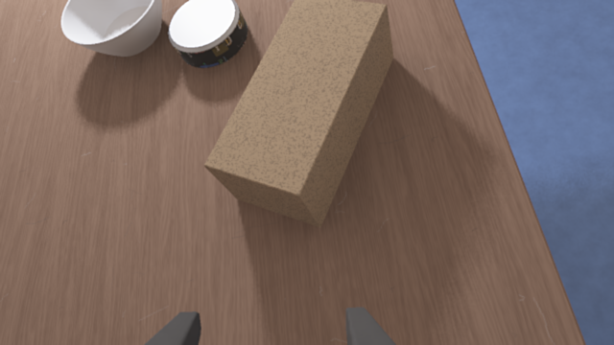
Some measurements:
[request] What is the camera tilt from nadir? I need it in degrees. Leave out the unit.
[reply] 30
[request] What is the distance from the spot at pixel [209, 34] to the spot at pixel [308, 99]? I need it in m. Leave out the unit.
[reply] 0.18
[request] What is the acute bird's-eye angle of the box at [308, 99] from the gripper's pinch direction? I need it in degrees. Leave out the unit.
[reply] 65
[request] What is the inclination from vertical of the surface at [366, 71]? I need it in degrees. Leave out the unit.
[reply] 0
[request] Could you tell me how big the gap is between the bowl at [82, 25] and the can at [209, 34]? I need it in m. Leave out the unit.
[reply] 0.02
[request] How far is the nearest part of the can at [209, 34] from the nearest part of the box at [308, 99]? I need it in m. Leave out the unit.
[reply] 0.08
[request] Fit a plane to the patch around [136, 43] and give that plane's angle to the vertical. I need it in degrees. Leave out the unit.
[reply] 29
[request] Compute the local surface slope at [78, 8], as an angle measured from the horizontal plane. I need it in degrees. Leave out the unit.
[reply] 70
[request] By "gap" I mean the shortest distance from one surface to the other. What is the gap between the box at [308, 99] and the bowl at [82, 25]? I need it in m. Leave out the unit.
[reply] 0.18
